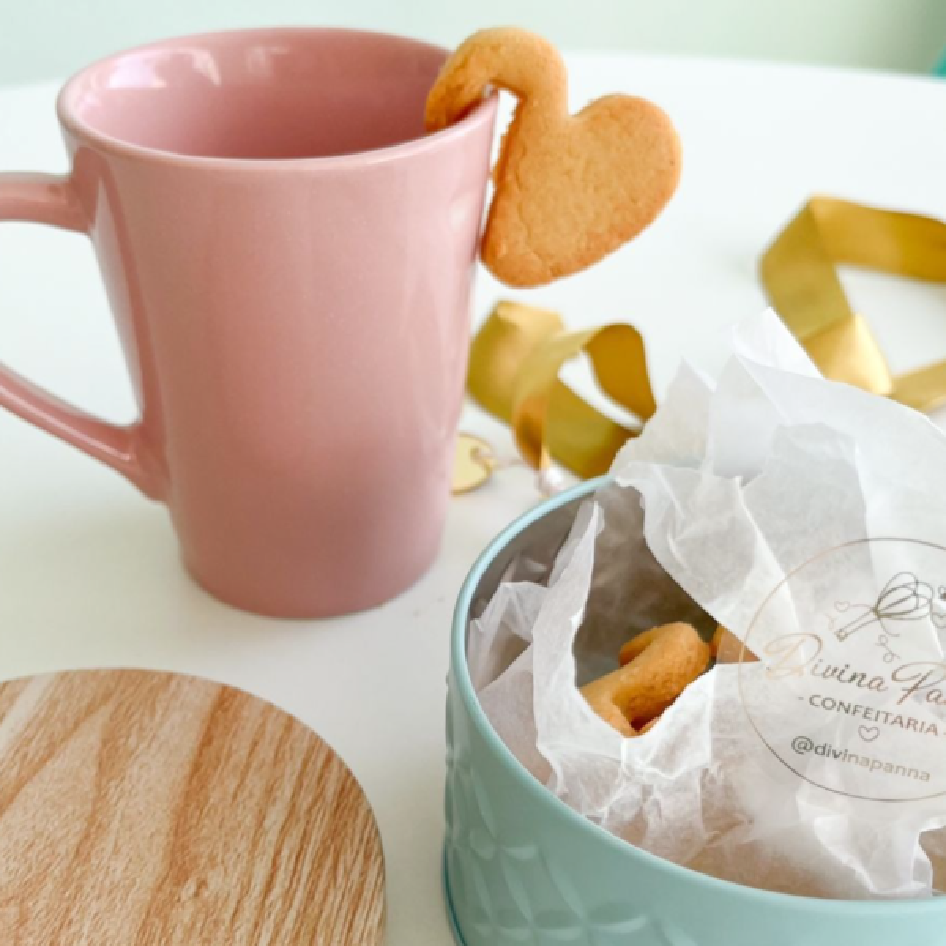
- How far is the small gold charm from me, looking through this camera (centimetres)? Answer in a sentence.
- Relative to the camera, the small gold charm sits at a depth of 43.5 cm.
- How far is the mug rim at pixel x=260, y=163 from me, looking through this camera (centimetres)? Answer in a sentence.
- Relative to the camera, the mug rim at pixel x=260, y=163 sits at a depth of 33.3 cm.
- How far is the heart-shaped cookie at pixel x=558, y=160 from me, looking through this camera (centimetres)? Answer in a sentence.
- Relative to the camera, the heart-shaped cookie at pixel x=558, y=160 sits at a depth of 36.2 cm.
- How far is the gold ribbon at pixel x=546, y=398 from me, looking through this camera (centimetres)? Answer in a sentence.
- Relative to the camera, the gold ribbon at pixel x=546, y=398 sits at a depth of 42.8 cm.
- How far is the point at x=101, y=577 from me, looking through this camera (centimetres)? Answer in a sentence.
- Relative to the camera, the point at x=101, y=577 sits at a depth of 40.4 cm.
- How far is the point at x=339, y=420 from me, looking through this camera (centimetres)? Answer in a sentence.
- Relative to the camera, the point at x=339, y=420 sits at a depth of 36.4 cm.
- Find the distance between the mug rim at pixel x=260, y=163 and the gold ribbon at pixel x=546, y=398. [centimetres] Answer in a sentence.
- Between the mug rim at pixel x=260, y=163 and the gold ribbon at pixel x=546, y=398, the distance is 11.6 cm.
